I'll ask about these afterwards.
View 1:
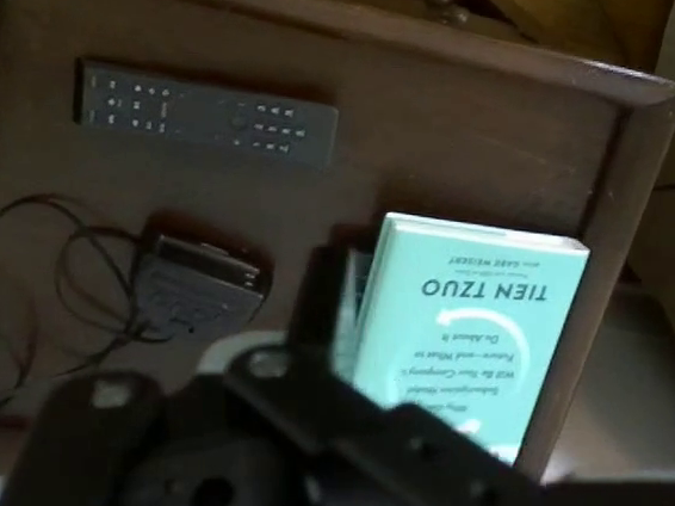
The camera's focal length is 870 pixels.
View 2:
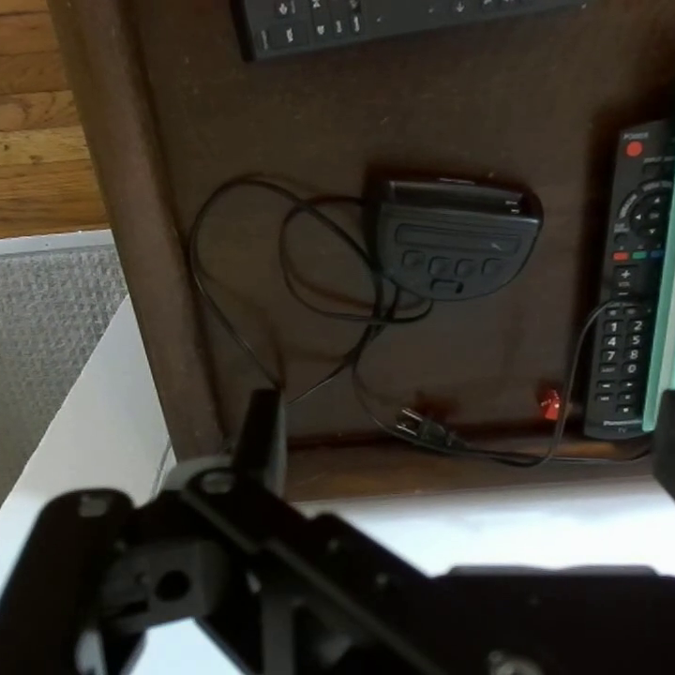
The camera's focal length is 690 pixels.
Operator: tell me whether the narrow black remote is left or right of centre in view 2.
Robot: right
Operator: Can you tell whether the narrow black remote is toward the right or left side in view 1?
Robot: left
